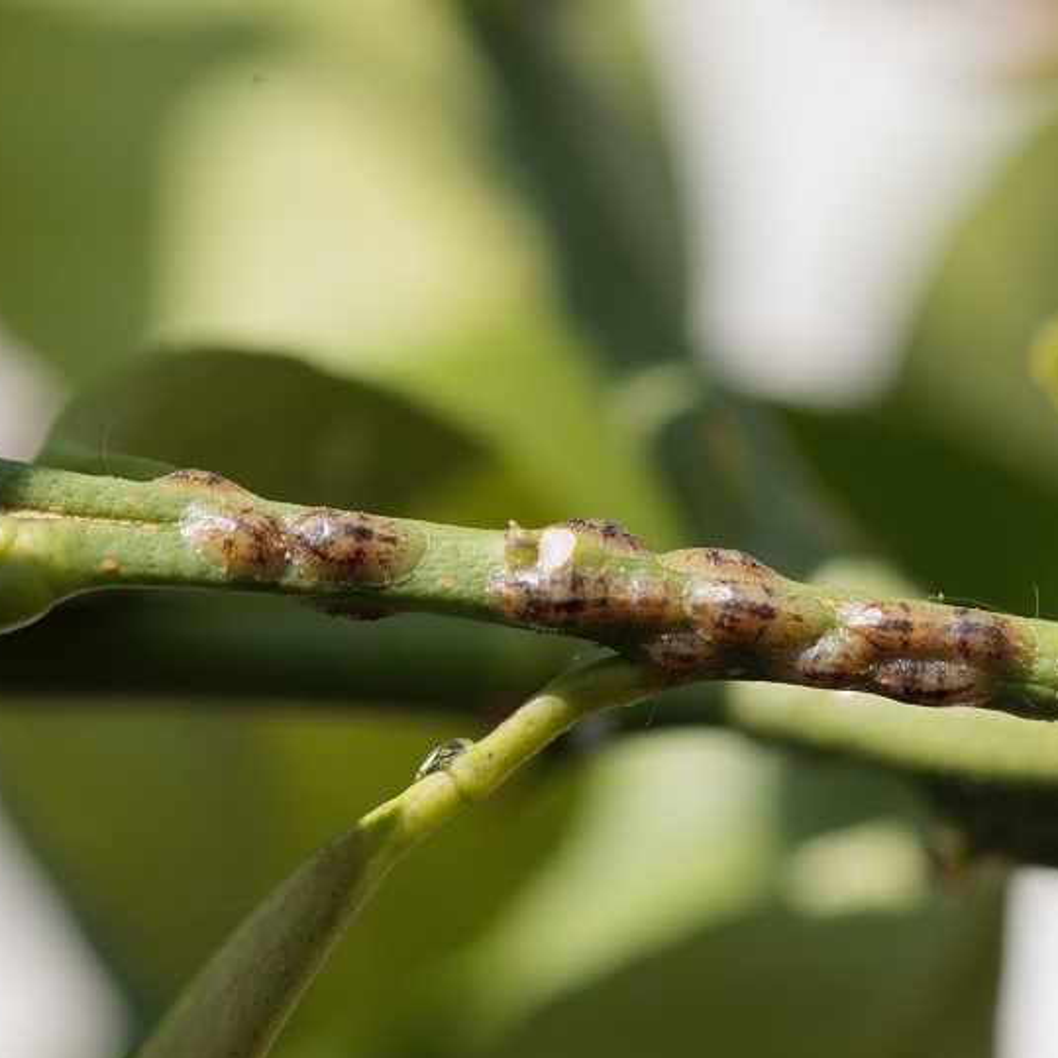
Q: What distance separates the mottled brown scale located at (933,631) from the camera?
A: ~0.054 metres
Q: Tell me the distance from the viewpoint to the cluster of scale insects located at (636,601).
A: ~0.053 metres
Q: Please report the distance between the lens and the surface at (436,452).
A: ~0.075 metres
Q: So how far away from us is the surface at (173,519) in this picture?
A: ~0.053 metres
Q: How far apart, point to point, are the cluster of scale insects located at (636,601) and the mottled brown scale located at (933,631)?
A: ~0.006 metres
Q: Camera distance of the surface at (138,617)?
A: ~0.063 metres
